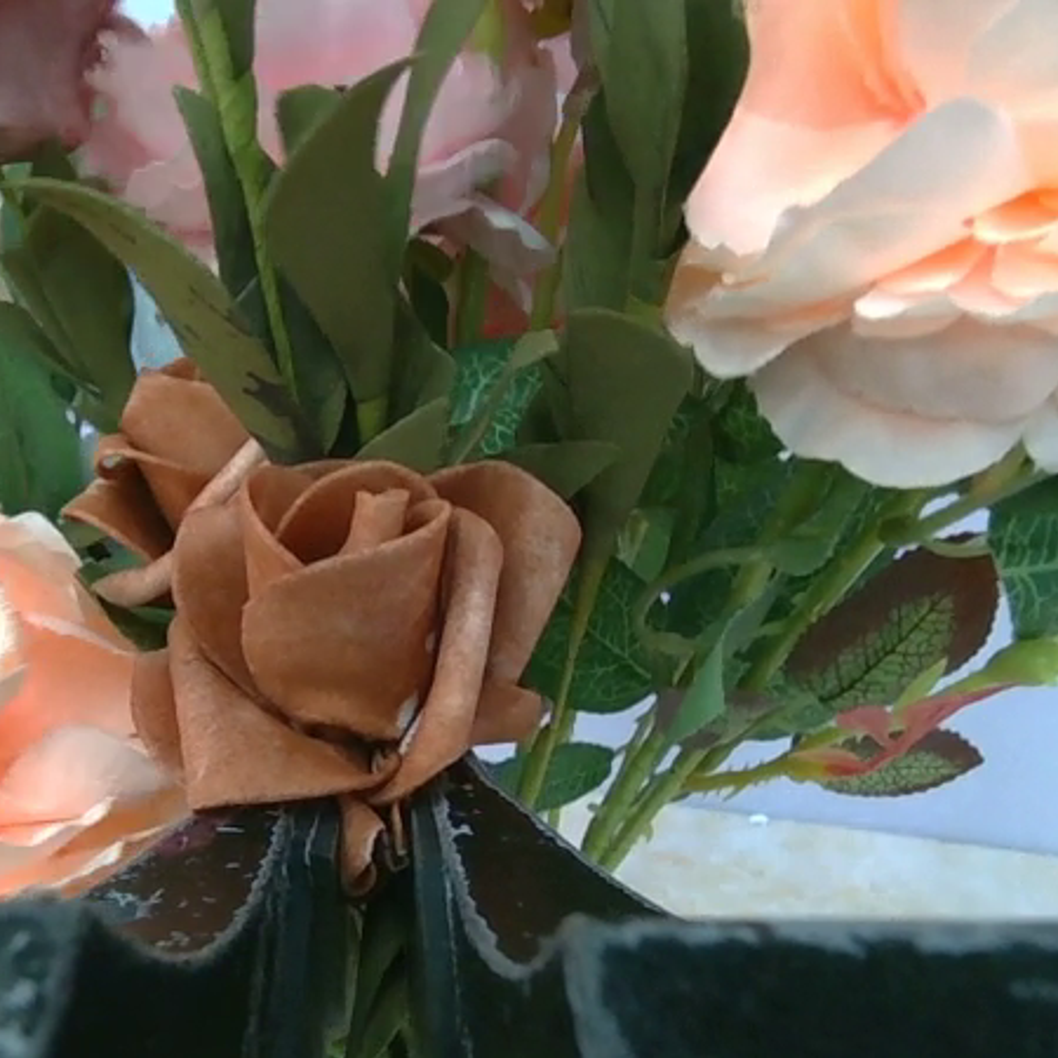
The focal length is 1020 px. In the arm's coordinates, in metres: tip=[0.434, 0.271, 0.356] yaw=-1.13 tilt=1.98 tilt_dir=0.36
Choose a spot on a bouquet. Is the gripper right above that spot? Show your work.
Bouquet: pixel (748, 330)
Spot straight below the gripper: (373, 711)
Offset right in the picture ≈ 0.050 m
Offset up in the picture ≈ -0.019 m (measured parallel to the ground, though from here the point appears above the landing spot)
Picture right, in the arm's axes = (cos(yaw), sin(yaw)) = (cos(-1.13), sin(-1.13)) = (0.427, -0.904)
Picture up, in the arm's axes = (-sin(yaw), cos(yaw)) = (0.904, 0.427)
Move = offset right × picture right + offset up × picture up = 0.050 × (0.427, -0.904) + (-0.019) × (0.904, 0.427) = (0.004, -0.053) m
Goal = tip + move = (0.434, 0.271) + (0.004, -0.053) = (0.438, 0.218) m
Length of the move = √(0.004² + (-0.053)²) = 0.053 m
Lined up (within 0.02 m)? 0.053 ≥ 0.02, so no
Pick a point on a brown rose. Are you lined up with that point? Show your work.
Brown rose: pixel (367, 577)
Spot straight below the gripper: (373, 711)
Offset right in the picture ≈ 0.007 m
Offset up in the picture ≈ -0.034 m (measured parallel to the ground, though from here the point appears above the landing spot)
Picture right, in the arm's axes = (cos(yaw), sin(yaw)) = (cos(-1.13), sin(-1.13)) = (0.427, -0.904)
Picture up, in the arm's axes = (-sin(yaw), cos(yaw)) = (0.904, 0.427)
Move = offset right × picture right + offset up × picture up = 0.007 × (0.427, -0.904) + (-0.034) × (0.904, 0.427) = (-0.028, -0.021) m
Goal = tip + move = (0.434, 0.271) + (-0.028, -0.021) = (0.406, 0.250) m
Length of the move = √((-0.028)² + (-0.021)²) = 0.035 m
Lined up (within 0.02 m)? 0.035 ≥ 0.02, so no
